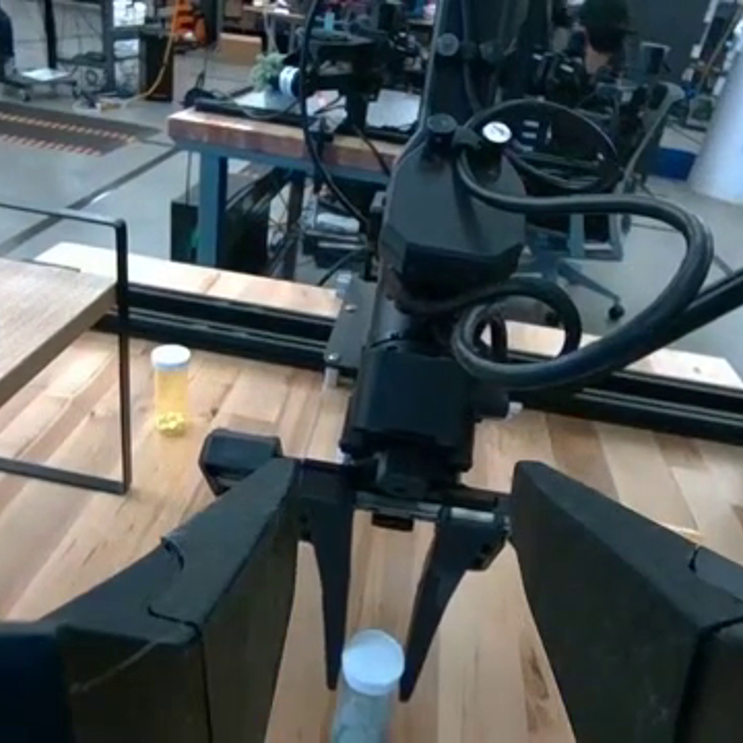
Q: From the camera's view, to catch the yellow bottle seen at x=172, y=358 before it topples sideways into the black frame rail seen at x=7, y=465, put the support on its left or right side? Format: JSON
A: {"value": "left"}
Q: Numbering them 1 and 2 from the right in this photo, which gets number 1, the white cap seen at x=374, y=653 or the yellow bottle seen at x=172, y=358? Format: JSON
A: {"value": "the white cap"}
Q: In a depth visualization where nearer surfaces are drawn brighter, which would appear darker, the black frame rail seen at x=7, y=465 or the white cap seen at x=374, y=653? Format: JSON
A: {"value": "the black frame rail"}
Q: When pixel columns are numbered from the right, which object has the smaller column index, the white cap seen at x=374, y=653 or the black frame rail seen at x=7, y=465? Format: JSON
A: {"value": "the white cap"}
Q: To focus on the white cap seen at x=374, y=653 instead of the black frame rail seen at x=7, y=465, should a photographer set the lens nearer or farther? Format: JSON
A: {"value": "nearer"}
